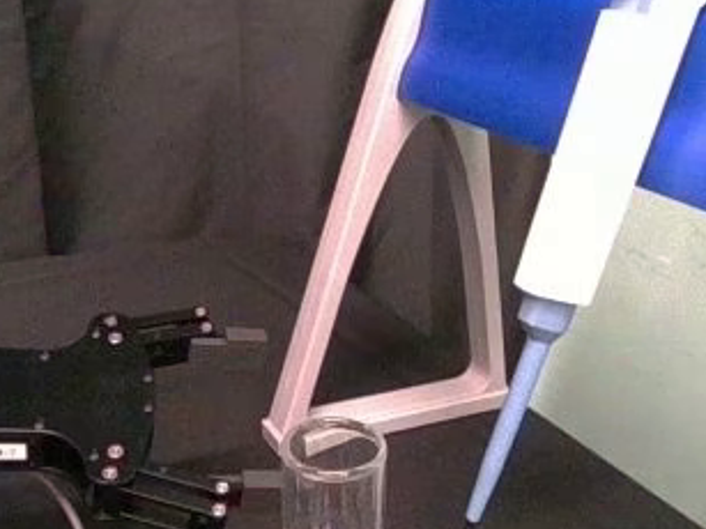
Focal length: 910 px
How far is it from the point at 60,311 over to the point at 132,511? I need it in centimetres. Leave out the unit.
36.6
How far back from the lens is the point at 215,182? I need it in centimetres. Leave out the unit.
82.8
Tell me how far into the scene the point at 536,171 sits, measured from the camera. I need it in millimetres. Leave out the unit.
889
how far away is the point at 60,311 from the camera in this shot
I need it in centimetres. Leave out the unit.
67.0
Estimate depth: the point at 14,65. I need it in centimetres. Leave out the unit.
69.2
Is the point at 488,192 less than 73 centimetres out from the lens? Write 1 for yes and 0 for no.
1
